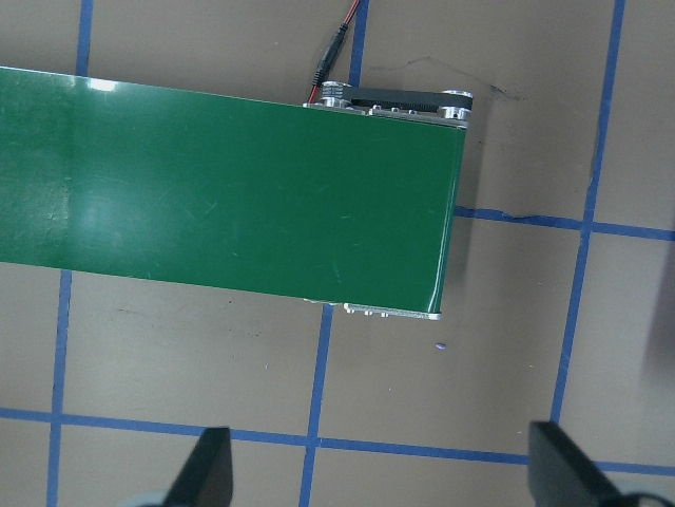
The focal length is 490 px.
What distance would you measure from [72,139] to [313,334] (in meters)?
0.26

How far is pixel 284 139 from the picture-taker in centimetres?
38.0

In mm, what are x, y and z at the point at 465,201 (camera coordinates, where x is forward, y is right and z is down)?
(462, 117, -49)

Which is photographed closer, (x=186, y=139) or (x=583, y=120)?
(x=186, y=139)

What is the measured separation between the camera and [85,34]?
0.43 m

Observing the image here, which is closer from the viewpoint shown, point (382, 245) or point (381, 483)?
point (382, 245)

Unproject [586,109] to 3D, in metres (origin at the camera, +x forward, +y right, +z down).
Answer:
(0.458, 0.231, -0.135)

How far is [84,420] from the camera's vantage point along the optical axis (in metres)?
0.47

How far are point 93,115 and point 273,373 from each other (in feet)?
0.89

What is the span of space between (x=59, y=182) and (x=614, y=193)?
48.9 cm

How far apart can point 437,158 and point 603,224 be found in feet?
0.66

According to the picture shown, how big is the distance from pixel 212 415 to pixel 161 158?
250 millimetres

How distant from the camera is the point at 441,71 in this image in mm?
448

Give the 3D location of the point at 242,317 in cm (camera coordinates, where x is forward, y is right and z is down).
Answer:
(46.4, -9.5, 6.1)

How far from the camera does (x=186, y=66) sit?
43.7 centimetres

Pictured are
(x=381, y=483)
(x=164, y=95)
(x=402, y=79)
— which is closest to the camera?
(x=164, y=95)

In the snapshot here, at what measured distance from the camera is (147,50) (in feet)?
1.42

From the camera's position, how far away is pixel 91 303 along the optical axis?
456 millimetres

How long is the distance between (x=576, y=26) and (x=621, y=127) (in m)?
0.10

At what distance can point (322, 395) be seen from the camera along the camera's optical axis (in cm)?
47.6

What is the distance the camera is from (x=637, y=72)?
17.99 inches

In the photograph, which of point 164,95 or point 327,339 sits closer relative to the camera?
point 164,95

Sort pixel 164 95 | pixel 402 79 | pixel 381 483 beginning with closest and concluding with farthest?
1. pixel 164 95
2. pixel 402 79
3. pixel 381 483
